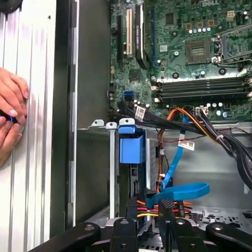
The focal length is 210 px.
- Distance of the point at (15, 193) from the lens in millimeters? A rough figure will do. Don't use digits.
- four hundred sixty-one millimetres
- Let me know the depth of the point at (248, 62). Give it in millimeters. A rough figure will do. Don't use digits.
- three hundred twenty-four millimetres
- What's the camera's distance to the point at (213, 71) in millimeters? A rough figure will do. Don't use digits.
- three hundred forty-one millimetres
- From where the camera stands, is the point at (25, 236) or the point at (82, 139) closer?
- the point at (82, 139)
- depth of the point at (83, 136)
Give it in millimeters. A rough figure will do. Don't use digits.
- two hundred ninety-six millimetres
